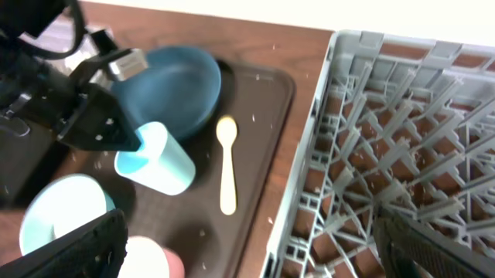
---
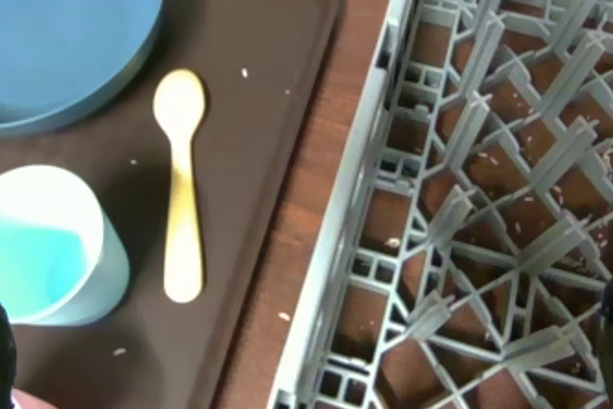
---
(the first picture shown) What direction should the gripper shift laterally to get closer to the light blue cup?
Left.
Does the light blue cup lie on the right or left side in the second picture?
Left.
